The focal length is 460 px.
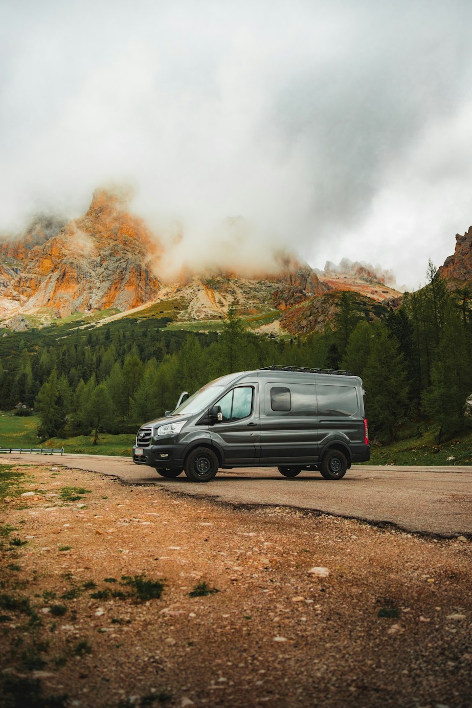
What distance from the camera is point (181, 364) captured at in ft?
249

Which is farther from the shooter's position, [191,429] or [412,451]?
[412,451]

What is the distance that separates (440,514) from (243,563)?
386cm

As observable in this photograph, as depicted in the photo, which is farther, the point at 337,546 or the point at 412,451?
the point at 412,451

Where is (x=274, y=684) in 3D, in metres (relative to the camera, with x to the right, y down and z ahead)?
(0.21, 1.81, 2.52)

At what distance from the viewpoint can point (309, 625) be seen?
3275 mm

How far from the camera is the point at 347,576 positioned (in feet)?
14.1

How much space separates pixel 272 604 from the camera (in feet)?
11.9

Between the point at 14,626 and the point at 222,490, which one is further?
the point at 222,490

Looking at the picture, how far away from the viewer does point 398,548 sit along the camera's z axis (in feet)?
17.1

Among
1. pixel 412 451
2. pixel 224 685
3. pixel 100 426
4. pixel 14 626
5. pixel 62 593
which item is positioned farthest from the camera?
pixel 100 426

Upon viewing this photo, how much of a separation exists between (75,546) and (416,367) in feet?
184

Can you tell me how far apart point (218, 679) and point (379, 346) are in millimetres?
47495

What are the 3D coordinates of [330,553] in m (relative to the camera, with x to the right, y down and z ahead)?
(1.03, 2.18, 5.01)

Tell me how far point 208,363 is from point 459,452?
33590 millimetres

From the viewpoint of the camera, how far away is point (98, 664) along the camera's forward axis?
270 cm

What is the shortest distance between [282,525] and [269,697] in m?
4.11

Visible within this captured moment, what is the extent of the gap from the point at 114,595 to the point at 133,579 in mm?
419

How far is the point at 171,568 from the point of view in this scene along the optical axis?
14.8 ft

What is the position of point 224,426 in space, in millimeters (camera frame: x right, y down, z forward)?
(-313, 1963, 12381)

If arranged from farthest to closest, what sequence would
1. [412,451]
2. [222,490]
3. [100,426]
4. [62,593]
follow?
[100,426] → [412,451] → [222,490] → [62,593]

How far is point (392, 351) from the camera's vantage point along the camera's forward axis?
4683 cm

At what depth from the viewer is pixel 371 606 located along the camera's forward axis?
358 cm
